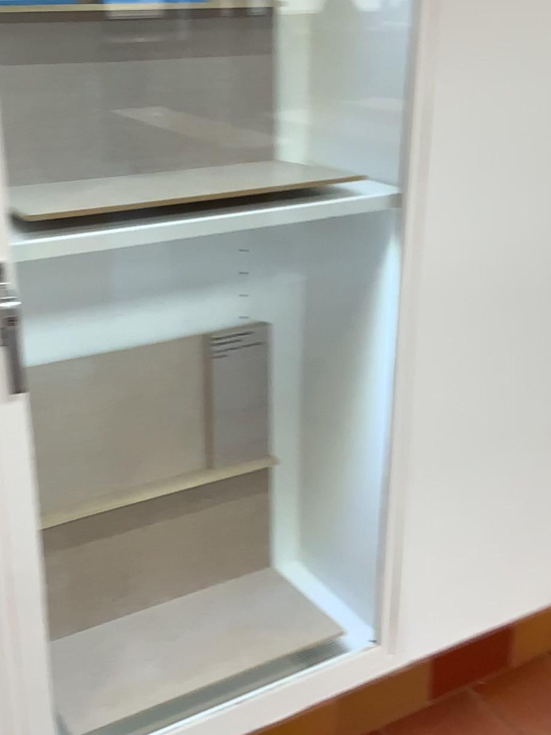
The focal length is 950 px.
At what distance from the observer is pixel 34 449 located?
1.85m

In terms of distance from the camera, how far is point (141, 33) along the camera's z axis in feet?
5.50

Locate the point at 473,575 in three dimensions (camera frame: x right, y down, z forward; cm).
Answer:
(44, 47, 216)

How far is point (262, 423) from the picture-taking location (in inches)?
85.0

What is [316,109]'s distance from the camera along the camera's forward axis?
1865 mm

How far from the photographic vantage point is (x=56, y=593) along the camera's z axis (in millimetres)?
1938

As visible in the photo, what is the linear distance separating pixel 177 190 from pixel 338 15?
526mm

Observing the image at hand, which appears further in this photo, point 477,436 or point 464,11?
point 477,436

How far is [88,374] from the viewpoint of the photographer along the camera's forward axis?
1.87 m

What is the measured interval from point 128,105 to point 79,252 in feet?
1.26

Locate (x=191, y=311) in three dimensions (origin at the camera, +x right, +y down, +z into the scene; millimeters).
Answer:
(-175, -116, 1963)

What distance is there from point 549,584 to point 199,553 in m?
0.84

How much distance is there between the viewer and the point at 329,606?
82.1 inches

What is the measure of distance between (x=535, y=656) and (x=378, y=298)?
102cm

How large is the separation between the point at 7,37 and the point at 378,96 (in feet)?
2.28

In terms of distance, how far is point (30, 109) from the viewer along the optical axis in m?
1.62

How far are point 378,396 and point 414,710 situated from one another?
2.42ft

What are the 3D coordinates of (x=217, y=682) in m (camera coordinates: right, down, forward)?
(-0.11, 0.63, 1.90)

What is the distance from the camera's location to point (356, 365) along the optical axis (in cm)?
203
